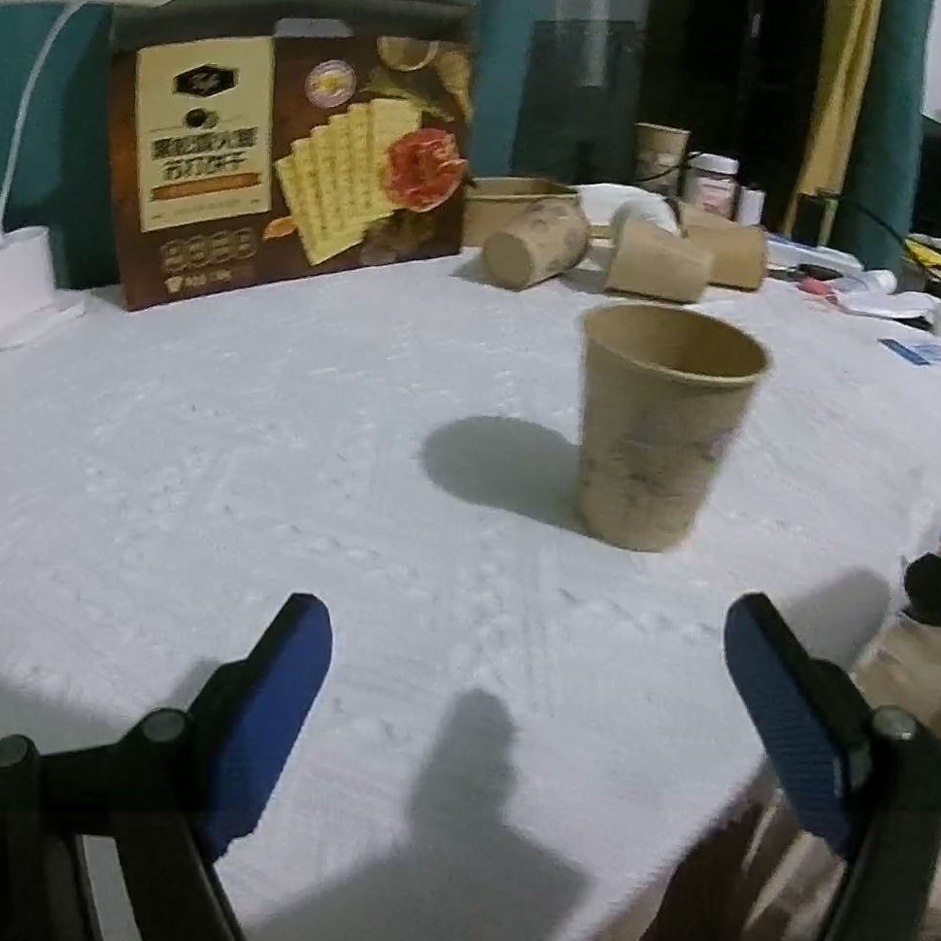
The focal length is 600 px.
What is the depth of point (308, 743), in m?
0.15
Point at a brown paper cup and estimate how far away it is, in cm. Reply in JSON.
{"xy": [669, 377], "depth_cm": 18.7}
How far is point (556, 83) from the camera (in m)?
1.26
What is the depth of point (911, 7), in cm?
77.7
